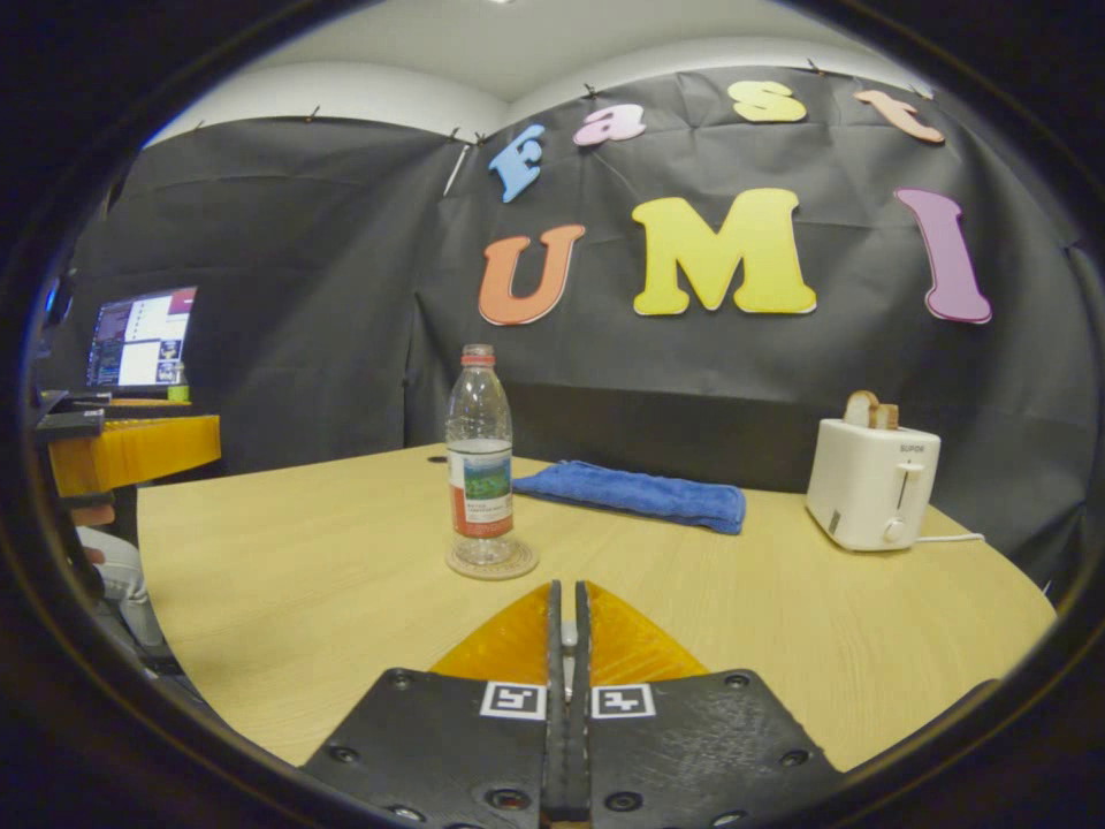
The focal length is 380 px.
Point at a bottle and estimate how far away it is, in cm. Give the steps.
Position in the image: (475, 433)
Edge pixels: (448, 457), (510, 454)
Span in the image = √((510 - 448)² + (457 - 454)²) = 62 px
Actual span ≈ 5.7 cm
Depth = focal length × actual span / span in the image = 380 × 5.7 / 62 = 34.9 cm
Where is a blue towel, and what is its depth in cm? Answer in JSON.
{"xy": [701, 504], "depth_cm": 50.2}
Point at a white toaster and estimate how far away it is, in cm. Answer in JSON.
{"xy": [875, 462], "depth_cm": 34.1}
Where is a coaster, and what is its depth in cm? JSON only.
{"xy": [517, 565], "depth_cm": 35.5}
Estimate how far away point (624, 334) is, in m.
0.82
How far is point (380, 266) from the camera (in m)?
1.09
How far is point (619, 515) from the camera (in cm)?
53.6
